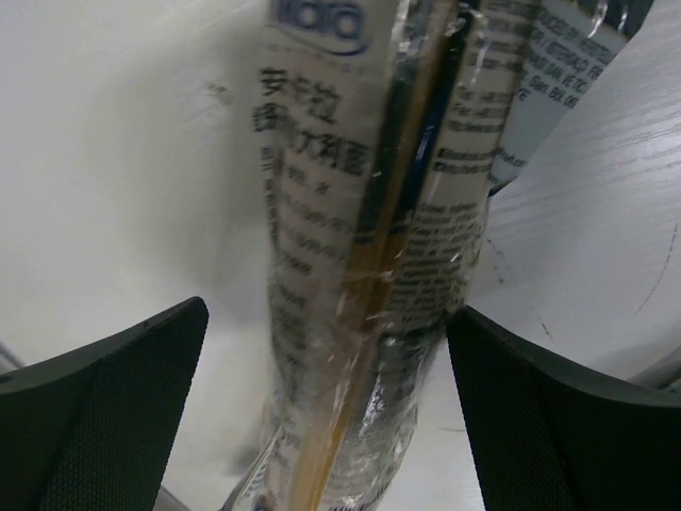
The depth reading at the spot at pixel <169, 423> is 12 centimeters.
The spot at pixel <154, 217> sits 14 centimeters from the camera.
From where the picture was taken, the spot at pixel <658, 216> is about 13 centimeters away.
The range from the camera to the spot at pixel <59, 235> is 15 centimeters.
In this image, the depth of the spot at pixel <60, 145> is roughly 13 centimeters.
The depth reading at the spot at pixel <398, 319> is 11 centimeters.
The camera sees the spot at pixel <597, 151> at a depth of 12 centimeters.
